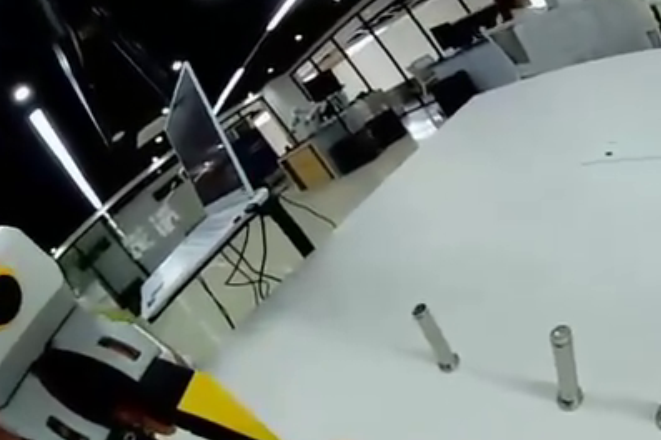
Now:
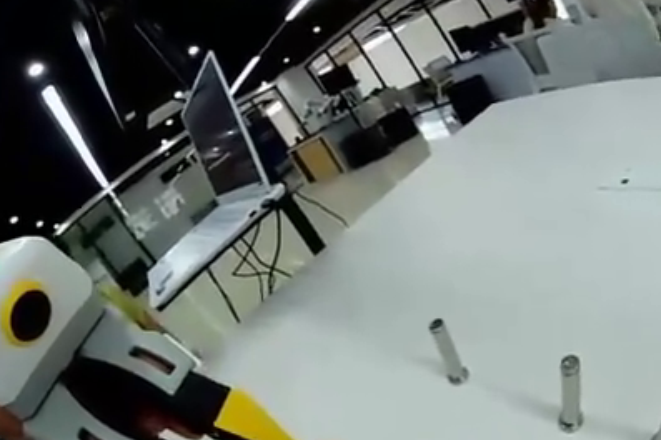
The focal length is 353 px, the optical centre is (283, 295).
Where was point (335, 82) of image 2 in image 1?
[320, 88]
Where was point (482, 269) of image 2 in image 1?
[468, 254]
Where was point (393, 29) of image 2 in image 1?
[375, 31]
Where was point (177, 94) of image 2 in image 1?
[164, 111]
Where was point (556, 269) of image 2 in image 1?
[545, 246]
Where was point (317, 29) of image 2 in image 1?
[298, 36]
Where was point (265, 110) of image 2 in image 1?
[253, 122]
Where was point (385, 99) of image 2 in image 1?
[371, 102]
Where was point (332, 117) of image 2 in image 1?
[319, 124]
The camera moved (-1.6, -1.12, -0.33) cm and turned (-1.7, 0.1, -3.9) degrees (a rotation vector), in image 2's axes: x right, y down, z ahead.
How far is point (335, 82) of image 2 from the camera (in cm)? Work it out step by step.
Same point in image 1: (320, 88)
Lens distortion: too large to triangulate
Estimated depth ≈ 443.9 cm
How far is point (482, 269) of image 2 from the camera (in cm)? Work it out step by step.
Same point in image 1: (468, 254)
Lens distortion: too large to triangulate
Estimated depth ≈ 32.9 cm
